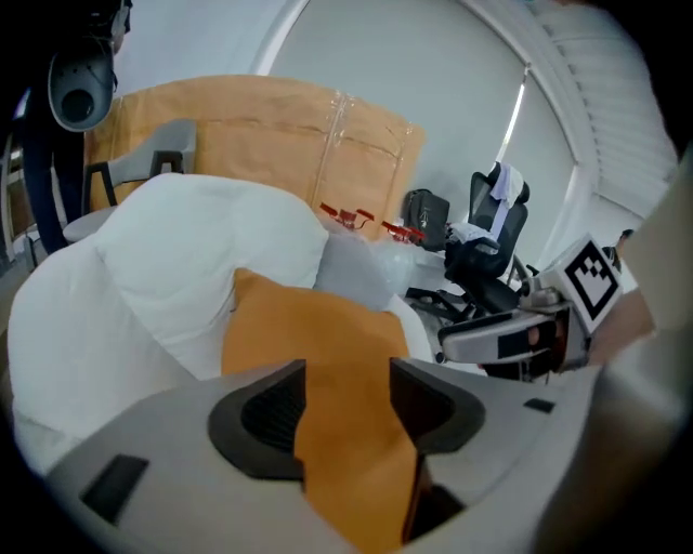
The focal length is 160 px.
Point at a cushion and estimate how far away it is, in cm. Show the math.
Location: (350, 274)
Endpoints: (323, 257), (385, 279)
Size in pixels = √((385 − 323)² + (279 − 257)²) = 66 px
True size ≈ 18.4 cm
Depth = focal length × true size / size in pixels = 160 × 18.4 / 66 = 44.6 cm
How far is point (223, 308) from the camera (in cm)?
22.8
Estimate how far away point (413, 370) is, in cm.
6.8
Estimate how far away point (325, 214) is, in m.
0.531
